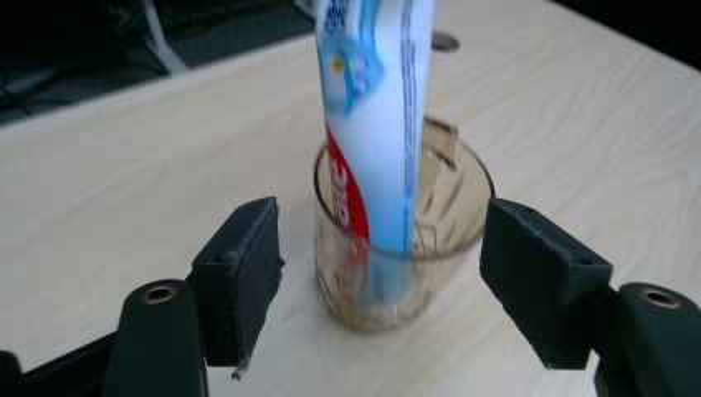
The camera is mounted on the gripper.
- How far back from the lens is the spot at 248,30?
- 168.4 centimetres
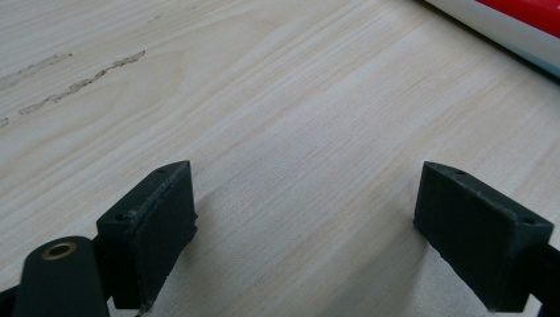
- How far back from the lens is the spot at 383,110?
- 12.8 centimetres
